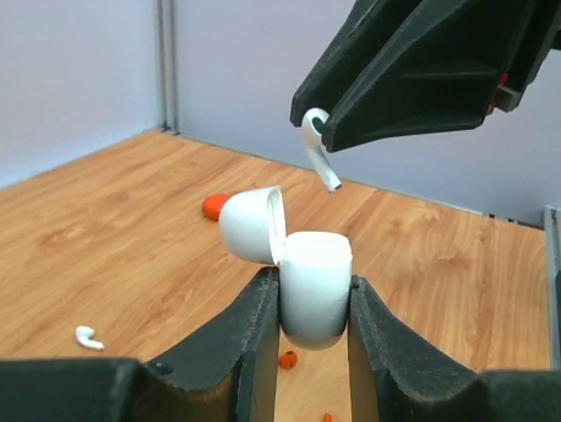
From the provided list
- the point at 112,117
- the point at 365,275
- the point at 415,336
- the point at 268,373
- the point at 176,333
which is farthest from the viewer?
the point at 112,117

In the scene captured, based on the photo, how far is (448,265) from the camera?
0.581 metres

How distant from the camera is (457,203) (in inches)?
32.17

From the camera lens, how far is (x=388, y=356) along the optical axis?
0.080m

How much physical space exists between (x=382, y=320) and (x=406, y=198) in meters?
0.670

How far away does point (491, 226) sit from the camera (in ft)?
2.233

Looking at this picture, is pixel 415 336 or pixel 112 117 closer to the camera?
pixel 415 336

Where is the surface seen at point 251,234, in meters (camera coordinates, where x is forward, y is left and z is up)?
(0.129, 0.008, -0.006)

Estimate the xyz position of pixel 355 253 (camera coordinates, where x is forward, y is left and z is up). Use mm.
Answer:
(592, -94, -53)

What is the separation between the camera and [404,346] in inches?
3.36

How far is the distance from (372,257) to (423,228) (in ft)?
0.378

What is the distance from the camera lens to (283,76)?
0.865 metres

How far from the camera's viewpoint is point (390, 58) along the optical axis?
6.59 inches

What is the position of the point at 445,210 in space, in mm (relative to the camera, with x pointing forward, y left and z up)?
(717, -253, 1)

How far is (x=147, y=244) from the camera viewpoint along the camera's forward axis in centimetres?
58.0

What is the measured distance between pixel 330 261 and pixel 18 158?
2.373 feet

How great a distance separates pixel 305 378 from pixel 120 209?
36.8cm

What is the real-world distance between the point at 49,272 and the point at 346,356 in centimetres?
32.2

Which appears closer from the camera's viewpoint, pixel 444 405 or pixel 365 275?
pixel 444 405

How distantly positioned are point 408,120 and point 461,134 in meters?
0.637

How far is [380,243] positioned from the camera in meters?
0.617

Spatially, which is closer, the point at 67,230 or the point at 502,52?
the point at 502,52

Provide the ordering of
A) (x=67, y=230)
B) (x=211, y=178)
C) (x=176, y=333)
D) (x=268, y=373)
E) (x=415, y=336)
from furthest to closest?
(x=211, y=178)
(x=67, y=230)
(x=176, y=333)
(x=268, y=373)
(x=415, y=336)
